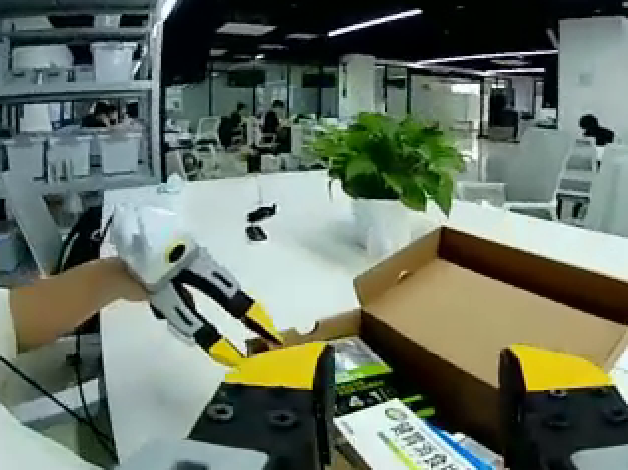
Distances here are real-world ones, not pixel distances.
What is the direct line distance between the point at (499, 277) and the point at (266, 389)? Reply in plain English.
It's about 0.458 m.
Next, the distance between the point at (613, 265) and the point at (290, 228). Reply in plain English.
About 0.857 m apart.
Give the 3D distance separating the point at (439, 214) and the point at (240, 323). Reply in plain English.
0.841 m
